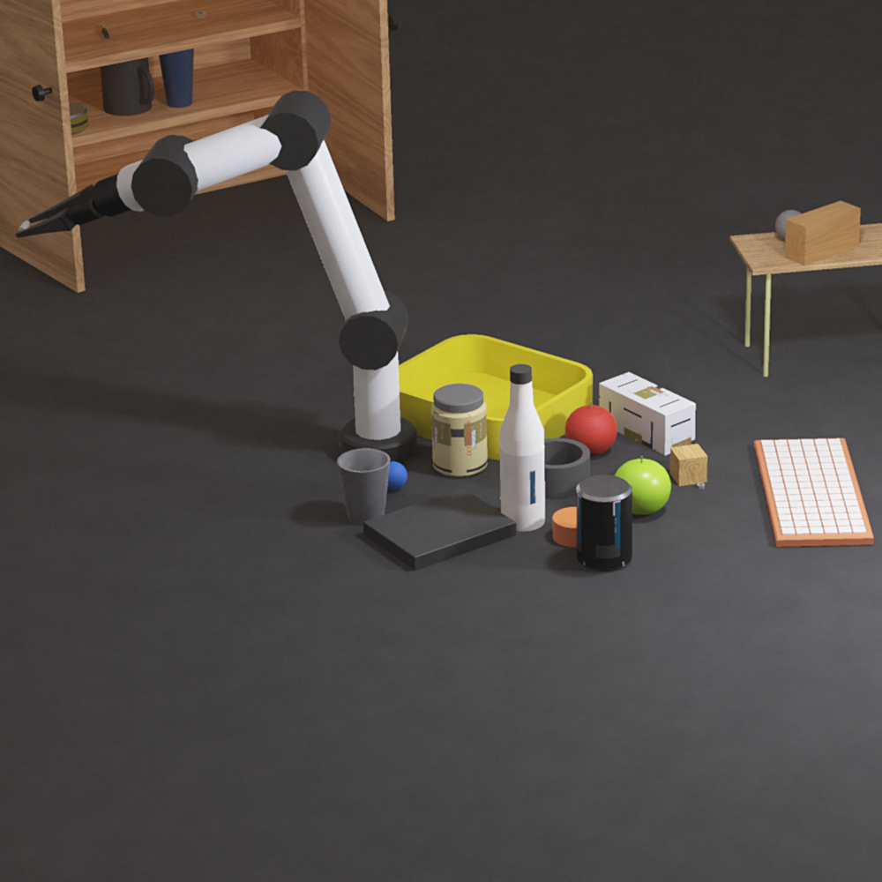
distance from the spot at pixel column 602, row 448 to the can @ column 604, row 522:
0.34m.
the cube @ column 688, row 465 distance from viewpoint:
3.97m.
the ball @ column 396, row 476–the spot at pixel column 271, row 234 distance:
1.01m.
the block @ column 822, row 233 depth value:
4.22m.
